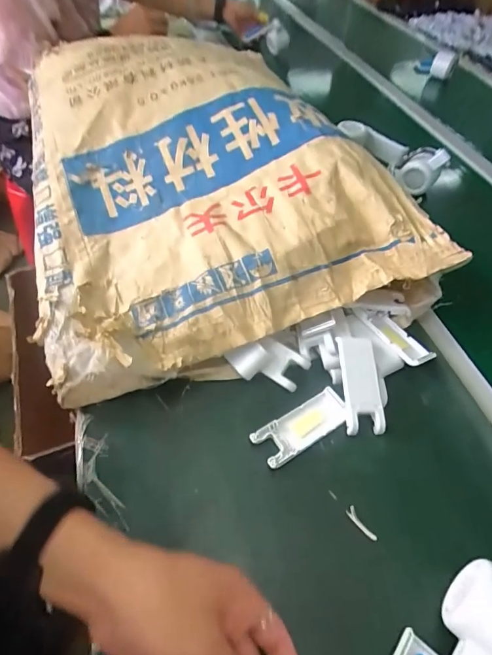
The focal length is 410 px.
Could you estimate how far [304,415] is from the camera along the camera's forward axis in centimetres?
42.0

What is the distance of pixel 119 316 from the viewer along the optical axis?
432 mm

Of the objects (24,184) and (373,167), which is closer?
(373,167)

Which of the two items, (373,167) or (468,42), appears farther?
(468,42)

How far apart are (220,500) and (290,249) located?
26.6 centimetres

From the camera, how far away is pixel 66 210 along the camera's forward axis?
0.531 m

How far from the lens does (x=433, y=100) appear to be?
3.985ft

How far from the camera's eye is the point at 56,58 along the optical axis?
2.520ft

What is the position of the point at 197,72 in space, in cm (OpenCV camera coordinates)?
(-8.1, -42.4, 67.4)

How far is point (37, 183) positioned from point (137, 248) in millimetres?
217

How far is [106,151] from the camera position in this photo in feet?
1.963

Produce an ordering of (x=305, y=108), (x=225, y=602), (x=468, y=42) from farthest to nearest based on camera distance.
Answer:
(x=468, y=42)
(x=305, y=108)
(x=225, y=602)

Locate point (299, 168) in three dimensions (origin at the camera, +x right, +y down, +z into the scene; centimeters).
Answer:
(6.6, -19.5, 50.0)

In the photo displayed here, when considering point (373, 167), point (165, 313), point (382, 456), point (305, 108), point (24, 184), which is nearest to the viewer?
point (382, 456)

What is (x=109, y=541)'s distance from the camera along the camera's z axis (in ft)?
0.829

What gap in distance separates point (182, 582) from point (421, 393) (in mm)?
321

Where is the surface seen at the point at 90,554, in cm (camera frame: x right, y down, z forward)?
(-9.3, 13.5, 24.3)

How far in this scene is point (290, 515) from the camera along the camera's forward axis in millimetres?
361

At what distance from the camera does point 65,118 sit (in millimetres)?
681

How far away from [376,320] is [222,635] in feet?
1.212

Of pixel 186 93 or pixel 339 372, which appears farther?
pixel 186 93

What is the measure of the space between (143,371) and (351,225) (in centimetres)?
28.4
